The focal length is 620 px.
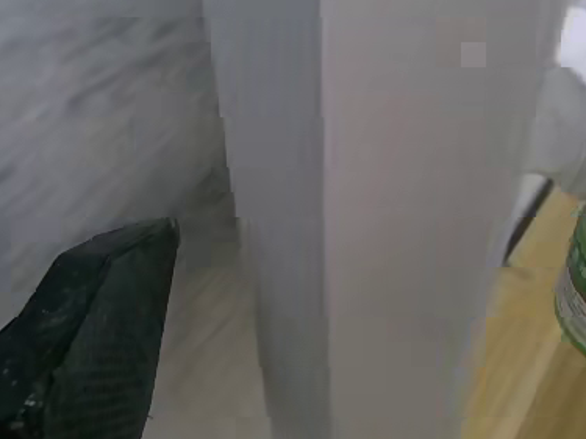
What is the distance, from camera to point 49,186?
0.274 ft

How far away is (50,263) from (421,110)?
2.15 inches

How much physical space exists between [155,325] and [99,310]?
18mm

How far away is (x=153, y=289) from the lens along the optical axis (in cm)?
8.9

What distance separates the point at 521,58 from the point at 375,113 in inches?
0.72

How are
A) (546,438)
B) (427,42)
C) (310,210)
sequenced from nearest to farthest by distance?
(427,42) → (310,210) → (546,438)

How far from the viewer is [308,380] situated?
11.0 centimetres

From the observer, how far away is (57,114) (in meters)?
0.080

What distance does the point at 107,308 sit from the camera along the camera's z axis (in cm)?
7.5

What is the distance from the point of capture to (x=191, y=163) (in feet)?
0.320

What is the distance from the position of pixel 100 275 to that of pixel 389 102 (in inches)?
1.61

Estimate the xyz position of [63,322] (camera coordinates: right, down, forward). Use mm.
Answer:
(-25, 11, 70)

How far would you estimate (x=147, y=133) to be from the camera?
9.1cm

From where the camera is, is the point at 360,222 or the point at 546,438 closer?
the point at 360,222

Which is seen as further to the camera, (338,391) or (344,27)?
(338,391)

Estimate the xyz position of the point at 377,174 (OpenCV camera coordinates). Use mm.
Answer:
(11, -6, 82)

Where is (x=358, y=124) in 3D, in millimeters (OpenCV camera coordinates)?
(8, -12, 78)

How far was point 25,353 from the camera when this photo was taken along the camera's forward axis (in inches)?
2.64

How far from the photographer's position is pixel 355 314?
9.7cm

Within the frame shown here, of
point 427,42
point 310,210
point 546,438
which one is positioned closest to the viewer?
point 427,42

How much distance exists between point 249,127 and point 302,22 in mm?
20

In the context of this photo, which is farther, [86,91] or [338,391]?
[338,391]
